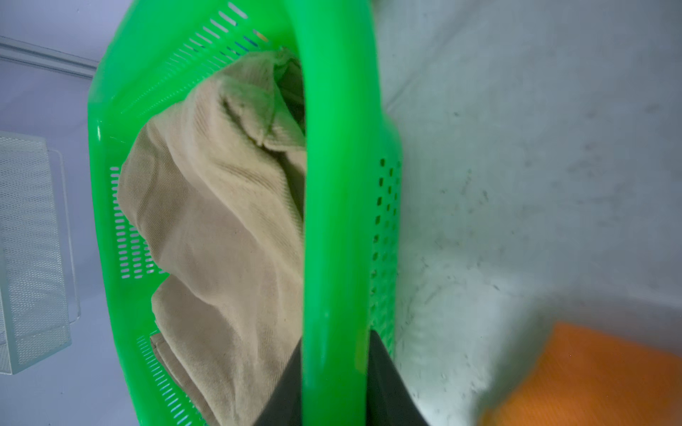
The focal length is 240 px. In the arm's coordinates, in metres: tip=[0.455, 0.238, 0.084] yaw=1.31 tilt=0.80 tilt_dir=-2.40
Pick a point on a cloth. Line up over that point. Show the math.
Cloth: at (211, 181)
Where the gripper would land: (409, 296)
Gap right in the picture ≈ -0.089 m
Gap up in the picture ≈ 0.064 m
Picture right, in the arm's axes = (cos(yaw), sin(yaw)) = (cos(1.31), sin(1.31)) = (0.258, 0.966)
Picture up, in the arm's axes = (-sin(yaw), cos(yaw)) = (-0.966, 0.258)
Move = gap right * picture right + gap up * picture up = -0.089 * (0.258, 0.966) + 0.064 * (-0.966, 0.258) = (-0.085, -0.069) m
Target = tip + move = (0.455, 0.238) + (-0.085, -0.069) = (0.370, 0.169) m
Length of the move = sqrt((-0.085)^2 + (-0.069)^2) = 0.109 m
Lined up to begin with (within 0.02 m)? 0.109 >= 0.02, so no
